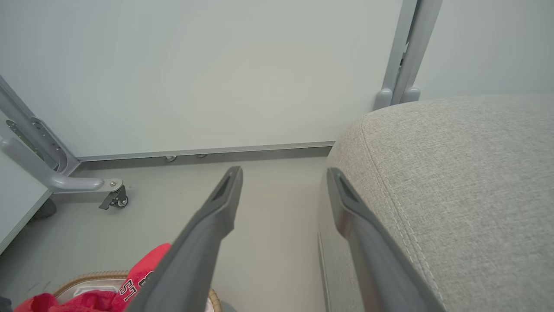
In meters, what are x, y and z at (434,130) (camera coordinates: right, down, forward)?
(0.165, -0.025, 0.219)

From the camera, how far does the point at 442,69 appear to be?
492 mm

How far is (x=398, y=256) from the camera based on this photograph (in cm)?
6.3

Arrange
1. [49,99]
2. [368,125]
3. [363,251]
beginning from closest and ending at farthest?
1. [363,251]
2. [368,125]
3. [49,99]

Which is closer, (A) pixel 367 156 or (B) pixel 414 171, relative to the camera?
(B) pixel 414 171

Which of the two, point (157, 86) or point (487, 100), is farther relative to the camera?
point (157, 86)

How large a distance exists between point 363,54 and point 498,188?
0.407 m

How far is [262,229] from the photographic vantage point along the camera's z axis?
20.68 inches

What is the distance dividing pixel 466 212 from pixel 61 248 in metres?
0.826

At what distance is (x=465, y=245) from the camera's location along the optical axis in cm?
14.0

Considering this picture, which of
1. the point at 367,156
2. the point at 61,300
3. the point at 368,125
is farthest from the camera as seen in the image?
the point at 61,300

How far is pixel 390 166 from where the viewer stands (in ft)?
0.691

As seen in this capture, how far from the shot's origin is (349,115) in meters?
0.581

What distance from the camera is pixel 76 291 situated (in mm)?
320

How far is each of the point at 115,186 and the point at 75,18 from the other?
405mm

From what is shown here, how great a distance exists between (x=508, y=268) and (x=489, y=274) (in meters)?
0.012

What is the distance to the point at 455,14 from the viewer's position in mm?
415

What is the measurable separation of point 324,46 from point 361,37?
0.078m

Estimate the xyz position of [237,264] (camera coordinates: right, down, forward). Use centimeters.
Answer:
(-8.7, 24.4, 46.9)

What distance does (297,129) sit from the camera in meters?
0.609

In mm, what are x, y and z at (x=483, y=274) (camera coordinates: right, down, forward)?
(129, 75, 125)

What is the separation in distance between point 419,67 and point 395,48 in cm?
8.3

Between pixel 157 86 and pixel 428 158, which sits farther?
pixel 157 86
